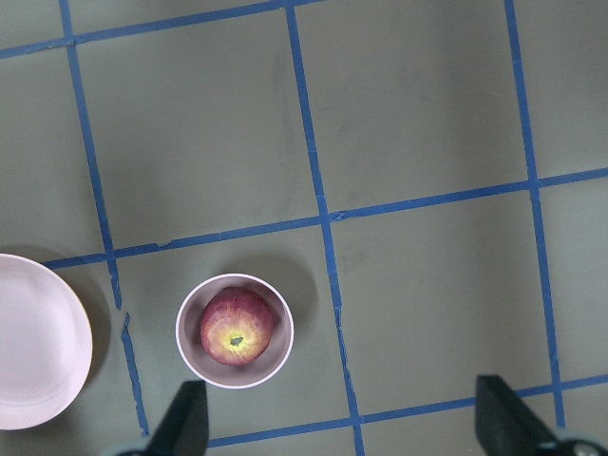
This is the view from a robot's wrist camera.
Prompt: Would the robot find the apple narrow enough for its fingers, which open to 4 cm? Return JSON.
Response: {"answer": false}

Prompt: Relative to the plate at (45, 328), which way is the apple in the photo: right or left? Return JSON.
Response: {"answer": "right"}

